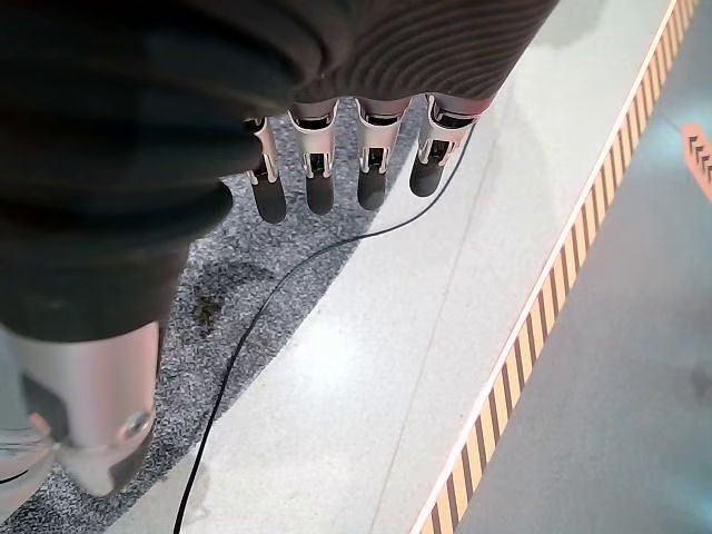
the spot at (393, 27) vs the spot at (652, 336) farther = The spot at (652, 336)
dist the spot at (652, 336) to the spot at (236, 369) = 104.3 centimeters
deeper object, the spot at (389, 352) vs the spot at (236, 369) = The spot at (389, 352)
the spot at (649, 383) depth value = 91.3 centimeters
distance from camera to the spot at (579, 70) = 84.9 centimeters
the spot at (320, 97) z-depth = 9.6 centimeters
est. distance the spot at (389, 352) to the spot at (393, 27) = 59.6 centimeters
